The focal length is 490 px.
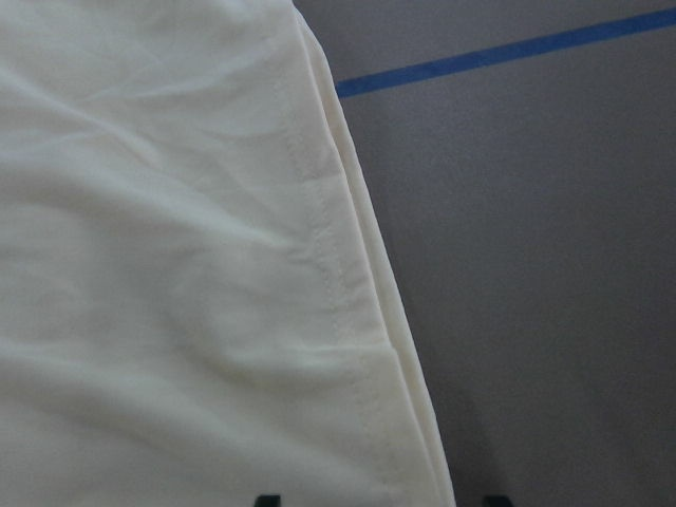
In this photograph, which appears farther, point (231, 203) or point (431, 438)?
point (231, 203)

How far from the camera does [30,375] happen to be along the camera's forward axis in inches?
7.44

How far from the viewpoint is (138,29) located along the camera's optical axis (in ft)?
0.839

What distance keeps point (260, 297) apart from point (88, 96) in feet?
0.468

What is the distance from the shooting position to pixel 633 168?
0.681 ft

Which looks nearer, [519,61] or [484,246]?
[484,246]

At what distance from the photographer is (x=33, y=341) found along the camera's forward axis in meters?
0.193

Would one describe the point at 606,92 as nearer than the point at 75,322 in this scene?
No

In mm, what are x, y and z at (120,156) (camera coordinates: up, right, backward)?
(44, -100, -225)

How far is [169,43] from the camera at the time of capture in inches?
9.84

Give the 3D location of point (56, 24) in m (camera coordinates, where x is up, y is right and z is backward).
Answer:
(0.123, -0.153, -0.263)

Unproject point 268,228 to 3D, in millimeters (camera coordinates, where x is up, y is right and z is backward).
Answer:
(10, -30, -206)

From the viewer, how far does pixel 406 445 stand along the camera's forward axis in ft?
0.539

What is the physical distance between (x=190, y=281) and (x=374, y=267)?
7.5 cm

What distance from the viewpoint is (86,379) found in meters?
0.187

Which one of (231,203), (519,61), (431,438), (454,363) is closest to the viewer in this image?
(431,438)

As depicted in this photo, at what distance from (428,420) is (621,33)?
0.207 meters

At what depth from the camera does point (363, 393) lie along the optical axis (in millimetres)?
174

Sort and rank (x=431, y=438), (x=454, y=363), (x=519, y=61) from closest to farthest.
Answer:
(x=431, y=438), (x=454, y=363), (x=519, y=61)

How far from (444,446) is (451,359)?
0.102 ft

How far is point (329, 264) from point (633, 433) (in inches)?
4.90

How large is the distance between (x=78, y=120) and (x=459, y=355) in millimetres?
207

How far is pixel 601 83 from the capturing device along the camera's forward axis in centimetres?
22.5
